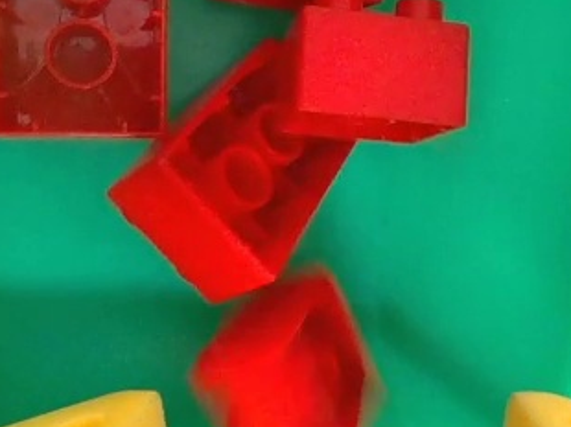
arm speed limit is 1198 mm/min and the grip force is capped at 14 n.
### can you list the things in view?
there are several red toy bricks and two yellow gripper fingertips over a green surface.

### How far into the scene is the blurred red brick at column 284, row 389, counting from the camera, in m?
It's roughly 0.131 m from the lens.

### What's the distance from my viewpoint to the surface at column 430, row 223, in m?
I'd estimate 0.159 m.

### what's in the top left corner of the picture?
it's a red toy building brick showing its hollow underside.

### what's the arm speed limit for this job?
the arm speed limit is 1198 mm/min.

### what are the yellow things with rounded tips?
the gripper's fingers

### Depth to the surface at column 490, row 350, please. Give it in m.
I'd estimate 0.133 m.

